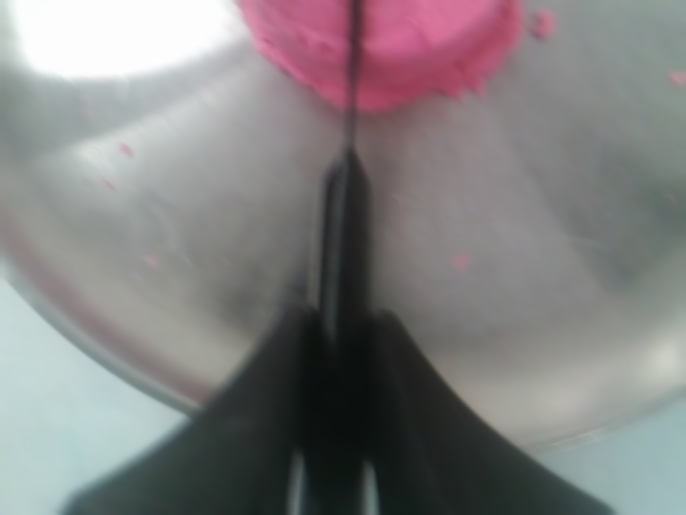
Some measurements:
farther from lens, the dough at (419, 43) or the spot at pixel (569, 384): spot at pixel (569, 384)
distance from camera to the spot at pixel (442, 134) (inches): 5.6
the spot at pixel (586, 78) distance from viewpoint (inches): 5.5
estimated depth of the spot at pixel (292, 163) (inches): 5.6
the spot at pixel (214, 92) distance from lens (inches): 5.6
